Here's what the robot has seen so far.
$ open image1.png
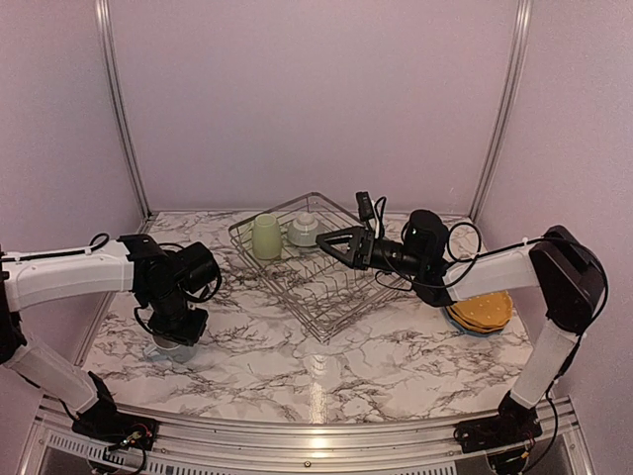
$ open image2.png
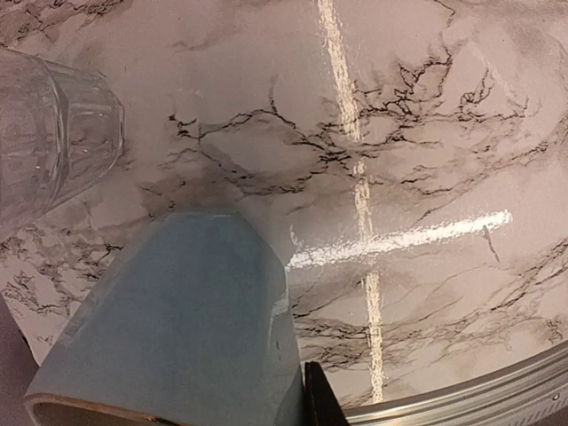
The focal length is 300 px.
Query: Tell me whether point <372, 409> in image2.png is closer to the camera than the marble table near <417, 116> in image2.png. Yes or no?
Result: no
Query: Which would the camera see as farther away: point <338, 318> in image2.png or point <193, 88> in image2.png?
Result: point <338, 318> in image2.png
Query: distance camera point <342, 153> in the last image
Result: 5.6 inches
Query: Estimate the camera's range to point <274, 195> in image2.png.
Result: 5.9 inches
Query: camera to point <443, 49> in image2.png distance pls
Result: 4.8 inches
